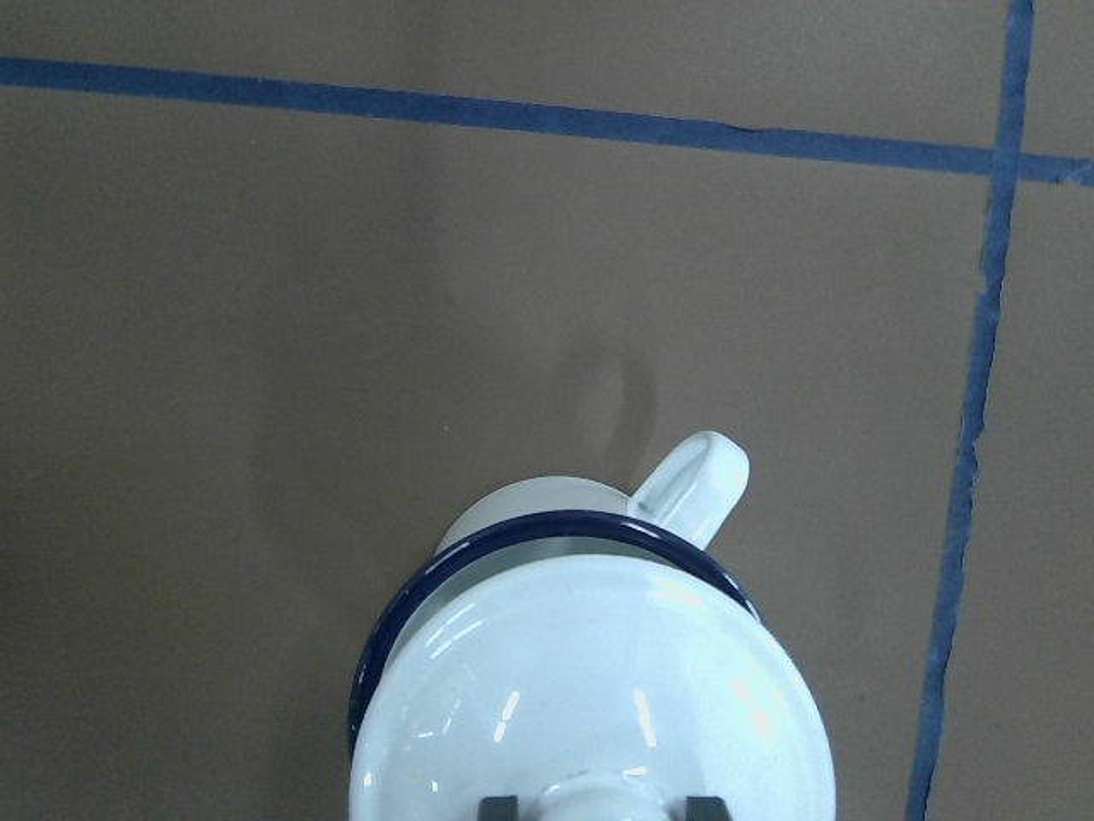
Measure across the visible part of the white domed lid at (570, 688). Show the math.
Actual size ≈ 9.5 cm
Edges: (376, 688), (805, 688)
Size in the image = 805 - 376 = 429 px
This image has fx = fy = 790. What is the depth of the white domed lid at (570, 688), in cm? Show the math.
Depth = focal length * actual size / size in the image = 790 * 9.5 / 429 = 17.5 cm
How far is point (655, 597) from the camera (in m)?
0.17
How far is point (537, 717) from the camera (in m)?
0.16
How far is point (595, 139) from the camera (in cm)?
28.4
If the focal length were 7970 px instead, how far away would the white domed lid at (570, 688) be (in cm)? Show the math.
Depth = focal length * actual size / size in the image = 7970 * 9.5 / 429 = 176.5 cm
